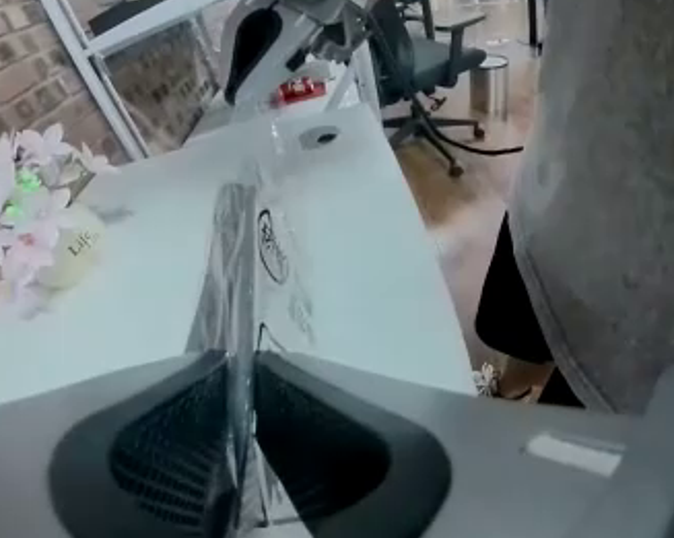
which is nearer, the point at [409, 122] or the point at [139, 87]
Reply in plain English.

Looking at the point at [409, 122] and the point at [139, 87], what sits nearer the lens is the point at [139, 87].

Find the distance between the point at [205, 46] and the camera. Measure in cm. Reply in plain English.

The image puts the point at [205, 46] at a depth of 114.8 cm.

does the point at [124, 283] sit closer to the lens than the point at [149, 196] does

yes

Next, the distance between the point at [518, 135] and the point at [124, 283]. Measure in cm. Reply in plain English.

The distance separating the point at [518, 135] and the point at [124, 283] is roughly 202.0 cm.

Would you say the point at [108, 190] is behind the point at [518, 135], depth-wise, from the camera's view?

no

